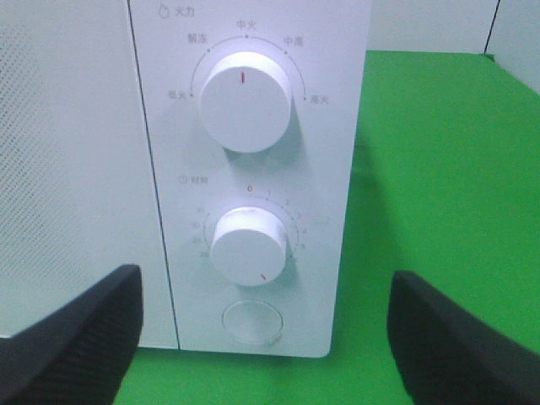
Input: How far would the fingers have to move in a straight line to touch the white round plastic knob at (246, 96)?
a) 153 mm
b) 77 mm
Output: b
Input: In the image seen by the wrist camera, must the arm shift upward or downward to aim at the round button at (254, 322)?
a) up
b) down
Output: b
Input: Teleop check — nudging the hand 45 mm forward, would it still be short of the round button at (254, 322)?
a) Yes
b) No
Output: a
